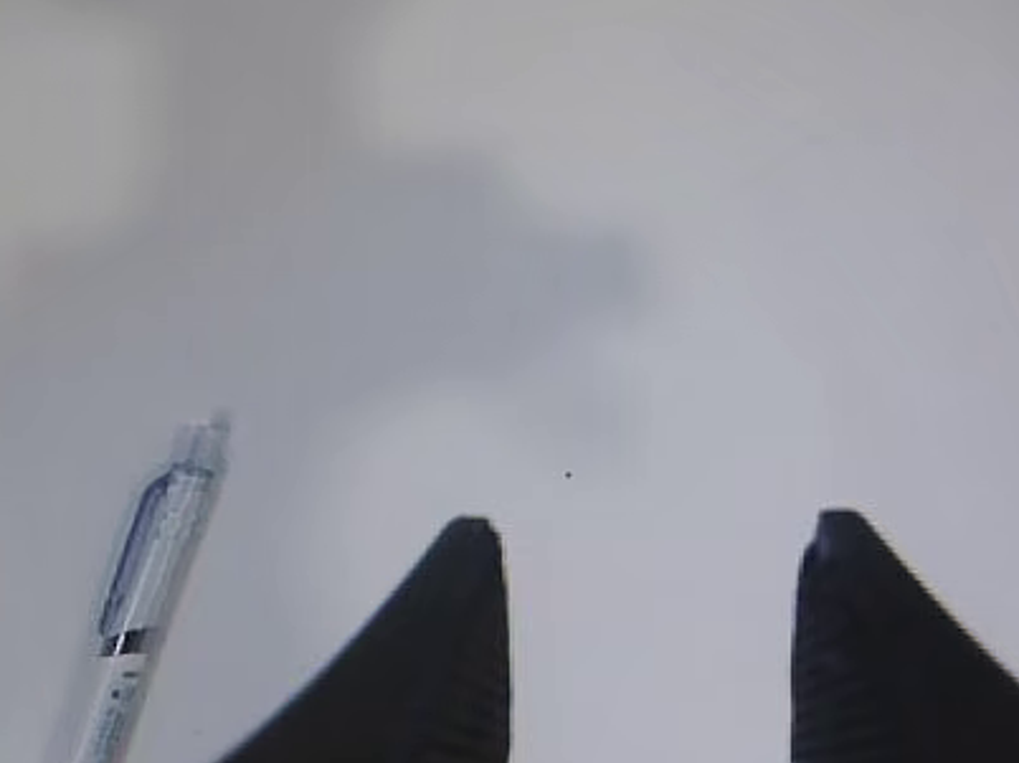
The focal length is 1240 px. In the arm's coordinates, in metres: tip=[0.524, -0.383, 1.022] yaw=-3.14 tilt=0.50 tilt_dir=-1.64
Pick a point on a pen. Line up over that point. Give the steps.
Pen: at (173, 508)
Going straight down, the gripper lands at: (602, 434)
Error right in the picture ≈ -0.115 m
Error up in the picture ≈ -0.018 m
Picture right, in the arm's axes = (cos(yaw), sin(yaw)) = (cos(-3.14), sin(-3.14)) = (-1.000, -0.002)
Picture up, in the arm's axes = (-sin(yaw), cos(yaw)) = (0.002, -1.000)
Move = error right × picture right + error up × picture up = -0.115 × (-1.000, -0.002) + (-0.018) × (0.002, -1.000) = (0.115, 0.018) m
Target = tip + move = (0.524, -0.383) + (0.115, 0.018) = (0.639, -0.365) m
Length of the move = √(0.115² + 0.018²) = 0.116 m
Already lined up (within 0.02 m)? 0.116 ≥ 0.02, so no
